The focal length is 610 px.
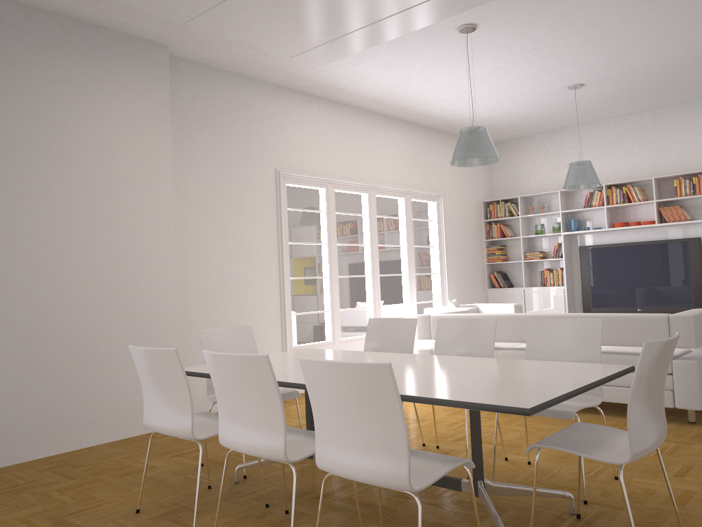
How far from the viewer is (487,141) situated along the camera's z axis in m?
5.38

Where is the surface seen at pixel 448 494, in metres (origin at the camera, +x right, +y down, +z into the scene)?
(0.55, 1.37, 3.42)

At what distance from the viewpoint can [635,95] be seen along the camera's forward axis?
7.97 meters

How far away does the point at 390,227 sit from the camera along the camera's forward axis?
8.37m

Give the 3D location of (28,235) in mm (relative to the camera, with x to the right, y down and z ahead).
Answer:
(-2462, -115, 4640)

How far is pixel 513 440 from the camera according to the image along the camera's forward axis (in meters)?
4.49

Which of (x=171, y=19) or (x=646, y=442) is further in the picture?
(x=171, y=19)

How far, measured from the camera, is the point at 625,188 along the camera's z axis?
8713mm

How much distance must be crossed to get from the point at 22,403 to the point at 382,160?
207 inches

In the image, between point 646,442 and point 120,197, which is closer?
point 646,442

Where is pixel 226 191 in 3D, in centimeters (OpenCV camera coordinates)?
(-129, -62, 628)

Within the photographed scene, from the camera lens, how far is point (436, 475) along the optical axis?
2.31 metres

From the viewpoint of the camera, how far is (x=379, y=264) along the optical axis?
26.7 ft

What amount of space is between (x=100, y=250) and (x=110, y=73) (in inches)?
60.1

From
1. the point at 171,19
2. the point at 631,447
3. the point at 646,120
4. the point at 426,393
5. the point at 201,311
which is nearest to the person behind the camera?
the point at 631,447

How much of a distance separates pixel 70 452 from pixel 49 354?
78 centimetres

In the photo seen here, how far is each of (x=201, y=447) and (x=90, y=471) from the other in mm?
1581

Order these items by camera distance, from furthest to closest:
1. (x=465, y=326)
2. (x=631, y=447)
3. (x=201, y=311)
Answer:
(x=201, y=311) → (x=465, y=326) → (x=631, y=447)

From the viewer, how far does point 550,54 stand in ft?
20.9

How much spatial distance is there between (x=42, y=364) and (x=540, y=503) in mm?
3685

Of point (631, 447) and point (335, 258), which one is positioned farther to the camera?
point (335, 258)

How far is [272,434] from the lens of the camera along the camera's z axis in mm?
2646

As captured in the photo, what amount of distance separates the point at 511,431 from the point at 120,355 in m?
3.26
